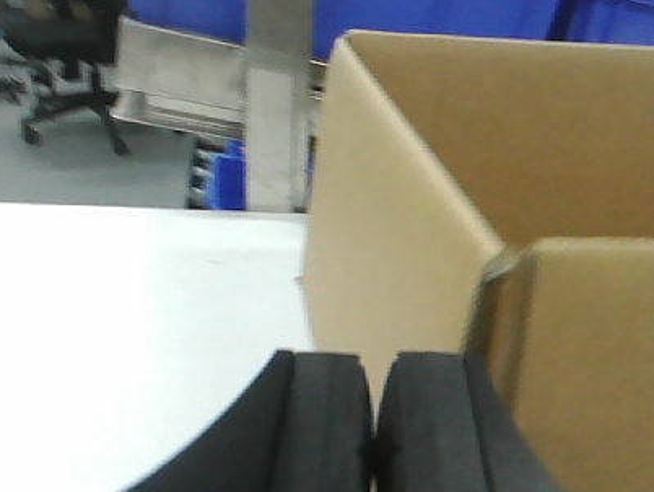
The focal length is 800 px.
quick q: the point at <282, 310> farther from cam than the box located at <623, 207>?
Yes

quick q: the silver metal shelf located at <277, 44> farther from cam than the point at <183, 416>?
Yes

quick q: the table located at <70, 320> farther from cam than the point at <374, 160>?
Yes

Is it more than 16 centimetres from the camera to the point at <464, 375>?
No

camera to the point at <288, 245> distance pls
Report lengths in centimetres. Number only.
73.1

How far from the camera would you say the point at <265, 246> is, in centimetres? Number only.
72.2

